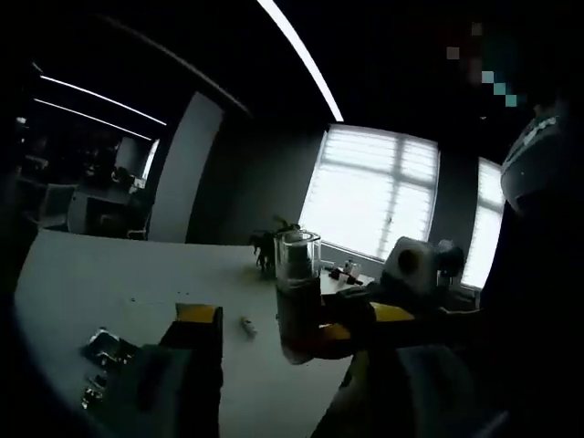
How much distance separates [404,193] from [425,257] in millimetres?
2477

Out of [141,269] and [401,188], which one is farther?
[401,188]

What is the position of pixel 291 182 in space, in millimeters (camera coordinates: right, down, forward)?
(-64, -550, 2884)

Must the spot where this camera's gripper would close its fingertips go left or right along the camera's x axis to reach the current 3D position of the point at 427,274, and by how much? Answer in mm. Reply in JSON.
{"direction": "right", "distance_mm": 132}

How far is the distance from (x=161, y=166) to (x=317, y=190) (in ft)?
7.769

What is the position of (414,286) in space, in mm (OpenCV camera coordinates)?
(119, 68, 158)

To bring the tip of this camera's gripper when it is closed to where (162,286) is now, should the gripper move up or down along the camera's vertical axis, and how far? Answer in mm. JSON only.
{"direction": "down", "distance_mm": 201}

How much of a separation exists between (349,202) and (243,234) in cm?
177.0

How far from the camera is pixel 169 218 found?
8.341 ft

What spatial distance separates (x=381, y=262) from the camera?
7.310ft

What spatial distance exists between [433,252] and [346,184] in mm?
2568

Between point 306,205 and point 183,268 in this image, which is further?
point 306,205

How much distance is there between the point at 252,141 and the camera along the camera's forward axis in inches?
130.69

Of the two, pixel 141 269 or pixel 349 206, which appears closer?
pixel 141 269

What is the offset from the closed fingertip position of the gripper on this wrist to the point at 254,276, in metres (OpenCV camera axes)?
(-0.232, 0.268, 0.912)

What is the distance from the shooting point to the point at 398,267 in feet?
0.592

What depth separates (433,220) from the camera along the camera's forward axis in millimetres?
1975

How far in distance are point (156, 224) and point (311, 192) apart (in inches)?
95.14

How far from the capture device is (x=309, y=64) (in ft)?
4.562

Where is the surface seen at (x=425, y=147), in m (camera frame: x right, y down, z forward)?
(1.817, -1.007, 2.112)

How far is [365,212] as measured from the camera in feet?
8.048

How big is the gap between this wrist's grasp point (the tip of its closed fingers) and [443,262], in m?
0.160

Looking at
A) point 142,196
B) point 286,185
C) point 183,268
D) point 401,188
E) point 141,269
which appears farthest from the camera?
point 286,185

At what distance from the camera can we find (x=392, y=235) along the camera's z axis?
88.70 inches

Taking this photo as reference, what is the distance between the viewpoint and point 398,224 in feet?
7.338

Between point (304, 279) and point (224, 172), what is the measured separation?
3.764 m

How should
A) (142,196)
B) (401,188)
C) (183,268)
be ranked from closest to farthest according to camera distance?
(183,268)
(142,196)
(401,188)
